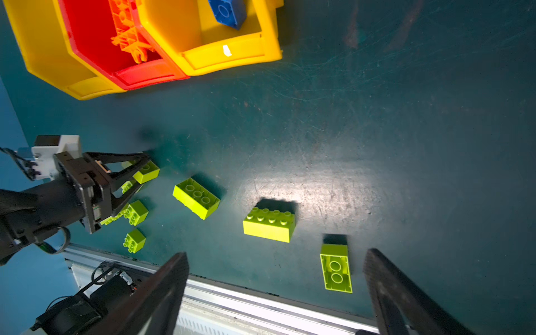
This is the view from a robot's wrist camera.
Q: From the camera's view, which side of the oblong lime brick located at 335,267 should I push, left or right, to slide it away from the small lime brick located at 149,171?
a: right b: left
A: b: left
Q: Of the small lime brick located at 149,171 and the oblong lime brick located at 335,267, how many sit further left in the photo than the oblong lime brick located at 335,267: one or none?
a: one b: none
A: a: one
